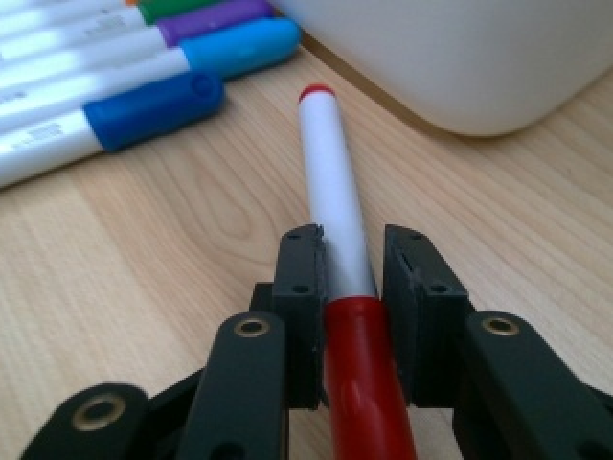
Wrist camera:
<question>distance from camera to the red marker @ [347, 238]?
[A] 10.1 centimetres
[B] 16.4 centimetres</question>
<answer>[A] 10.1 centimetres</answer>
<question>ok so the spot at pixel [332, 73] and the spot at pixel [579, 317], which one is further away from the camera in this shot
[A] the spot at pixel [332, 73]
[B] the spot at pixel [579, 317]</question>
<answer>[A] the spot at pixel [332, 73]</answer>
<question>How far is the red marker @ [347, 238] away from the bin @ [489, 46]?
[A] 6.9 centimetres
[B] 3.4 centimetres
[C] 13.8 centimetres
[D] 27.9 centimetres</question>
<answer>[A] 6.9 centimetres</answer>
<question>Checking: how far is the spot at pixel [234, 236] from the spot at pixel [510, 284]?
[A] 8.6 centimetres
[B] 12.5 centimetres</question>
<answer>[A] 8.6 centimetres</answer>
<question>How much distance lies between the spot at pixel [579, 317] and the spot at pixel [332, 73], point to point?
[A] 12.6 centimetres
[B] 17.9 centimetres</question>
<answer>[A] 12.6 centimetres</answer>
